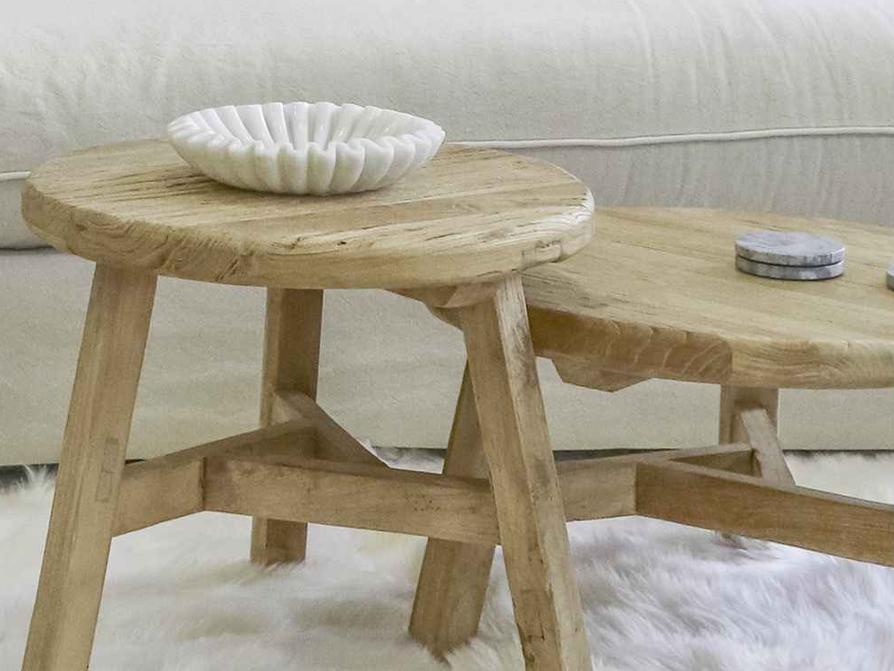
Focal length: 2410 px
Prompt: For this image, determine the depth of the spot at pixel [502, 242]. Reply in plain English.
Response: Close to 1.98 m.

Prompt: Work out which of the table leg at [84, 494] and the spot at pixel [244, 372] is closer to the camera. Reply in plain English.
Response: Looks like the table leg at [84, 494].

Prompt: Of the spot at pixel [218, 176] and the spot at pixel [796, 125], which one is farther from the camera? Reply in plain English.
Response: That's the spot at pixel [796, 125].

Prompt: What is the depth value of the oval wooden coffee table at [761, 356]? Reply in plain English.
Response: Close to 2.01 m.

